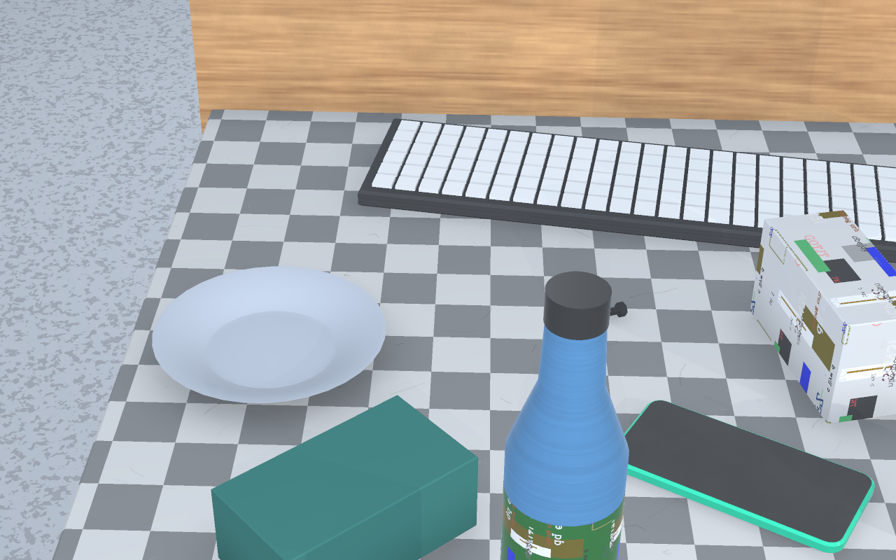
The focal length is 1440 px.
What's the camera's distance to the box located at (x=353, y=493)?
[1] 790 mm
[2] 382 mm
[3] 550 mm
[1] 790 mm
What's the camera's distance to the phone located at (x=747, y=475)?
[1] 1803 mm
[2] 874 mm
[2] 874 mm
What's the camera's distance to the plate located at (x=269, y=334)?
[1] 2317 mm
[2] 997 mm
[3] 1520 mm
[2] 997 mm
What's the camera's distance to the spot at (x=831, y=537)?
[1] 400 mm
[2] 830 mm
[2] 830 mm
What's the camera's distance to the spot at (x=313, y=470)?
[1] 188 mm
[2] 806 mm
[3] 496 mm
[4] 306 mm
[2] 806 mm
